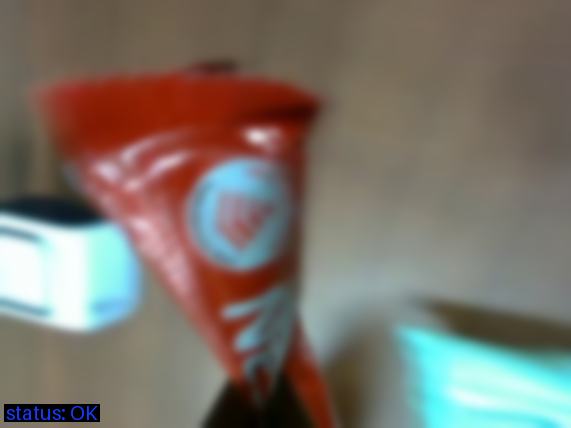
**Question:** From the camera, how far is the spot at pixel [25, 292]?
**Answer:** 33.8 cm

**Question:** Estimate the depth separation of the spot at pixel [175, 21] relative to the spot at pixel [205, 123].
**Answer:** 21.4 cm

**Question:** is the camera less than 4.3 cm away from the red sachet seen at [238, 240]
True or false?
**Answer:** false

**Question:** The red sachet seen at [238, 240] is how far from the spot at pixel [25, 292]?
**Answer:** 33.0 cm

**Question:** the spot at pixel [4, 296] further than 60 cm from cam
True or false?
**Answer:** false

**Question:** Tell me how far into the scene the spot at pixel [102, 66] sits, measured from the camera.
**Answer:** 33.1 cm

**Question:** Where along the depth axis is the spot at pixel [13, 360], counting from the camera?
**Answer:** 49.2 cm

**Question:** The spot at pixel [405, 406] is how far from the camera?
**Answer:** 27.7 cm

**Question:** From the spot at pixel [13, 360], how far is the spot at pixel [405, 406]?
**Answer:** 44.2 cm

